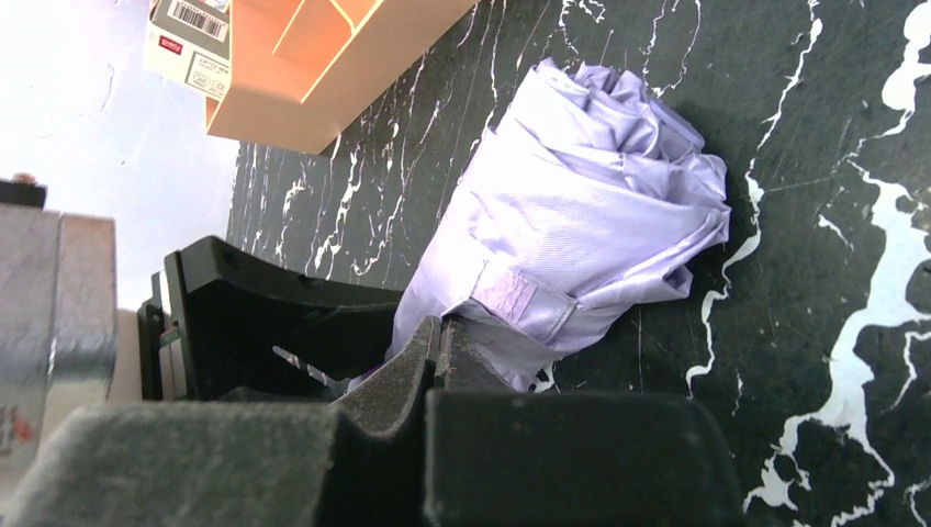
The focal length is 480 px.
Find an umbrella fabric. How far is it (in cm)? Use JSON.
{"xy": [586, 209], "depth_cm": 12.3}
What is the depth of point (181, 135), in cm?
66.1
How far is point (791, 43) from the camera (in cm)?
13.3
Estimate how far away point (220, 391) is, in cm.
13.8
